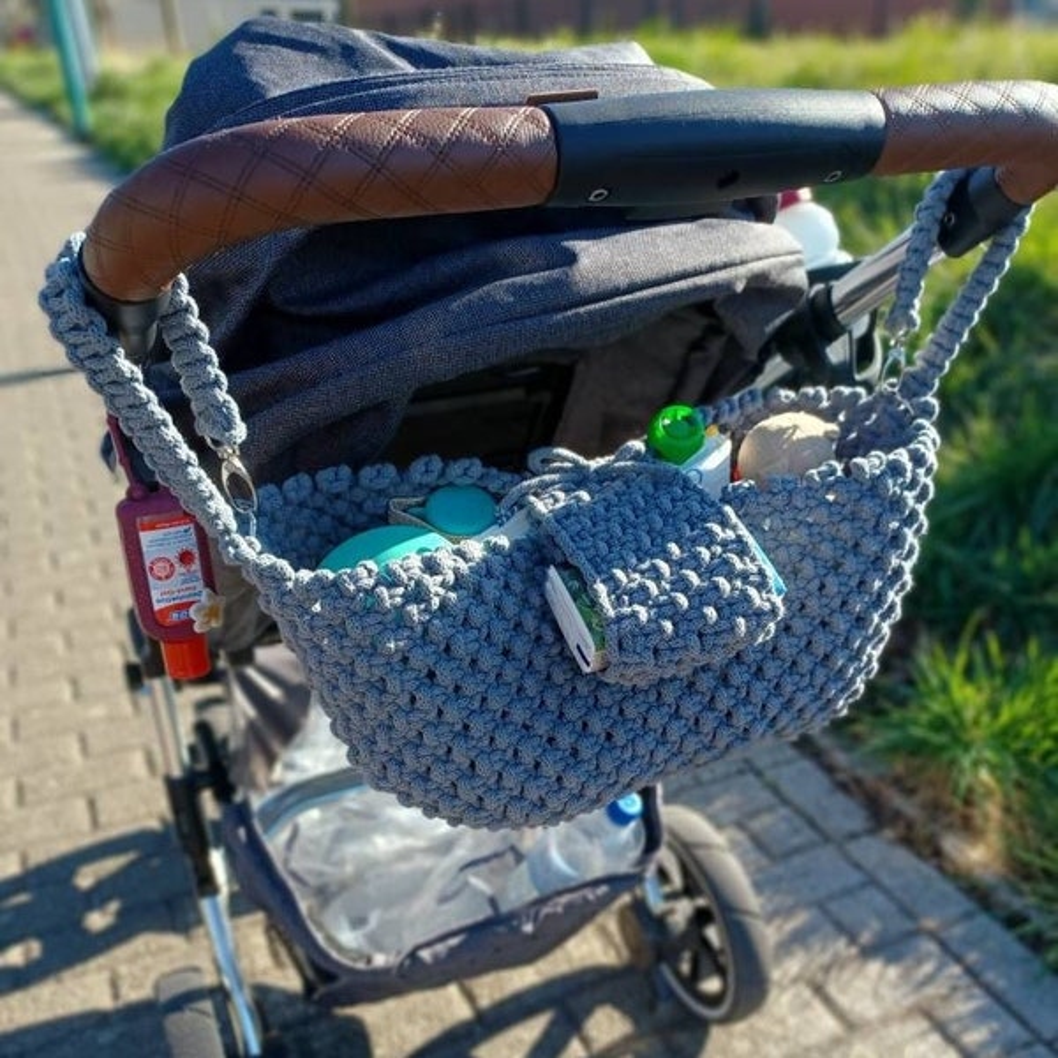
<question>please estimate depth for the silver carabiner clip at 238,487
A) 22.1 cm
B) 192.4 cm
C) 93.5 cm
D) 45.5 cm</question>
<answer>C</answer>
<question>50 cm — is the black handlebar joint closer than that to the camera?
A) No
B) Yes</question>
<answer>A</answer>
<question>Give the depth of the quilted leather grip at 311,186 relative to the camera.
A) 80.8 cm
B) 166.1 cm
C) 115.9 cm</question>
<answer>A</answer>
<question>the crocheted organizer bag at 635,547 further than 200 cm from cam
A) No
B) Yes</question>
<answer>A</answer>
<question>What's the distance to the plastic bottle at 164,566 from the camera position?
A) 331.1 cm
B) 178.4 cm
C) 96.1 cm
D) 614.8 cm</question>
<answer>C</answer>
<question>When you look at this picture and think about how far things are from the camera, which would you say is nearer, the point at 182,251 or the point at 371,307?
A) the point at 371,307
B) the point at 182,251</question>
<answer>B</answer>
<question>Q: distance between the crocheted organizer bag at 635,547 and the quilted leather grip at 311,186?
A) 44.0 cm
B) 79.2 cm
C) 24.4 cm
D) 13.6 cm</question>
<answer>C</answer>
